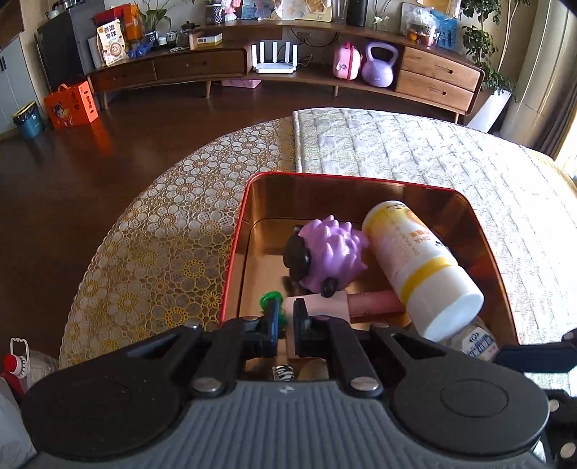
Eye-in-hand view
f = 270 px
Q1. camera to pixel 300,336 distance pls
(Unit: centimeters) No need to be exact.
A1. It's 10 centimeters away.

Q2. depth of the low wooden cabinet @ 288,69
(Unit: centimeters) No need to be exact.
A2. 132 centimeters from the camera.

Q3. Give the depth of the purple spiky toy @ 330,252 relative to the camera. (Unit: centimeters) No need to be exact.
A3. Its depth is about 17 centimeters.

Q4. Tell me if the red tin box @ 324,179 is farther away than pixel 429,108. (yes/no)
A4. no

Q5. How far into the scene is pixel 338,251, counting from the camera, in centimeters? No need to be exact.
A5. It's roughly 17 centimeters from the lens.

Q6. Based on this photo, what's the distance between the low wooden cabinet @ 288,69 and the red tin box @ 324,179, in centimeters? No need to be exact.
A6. It comes to 146 centimeters.

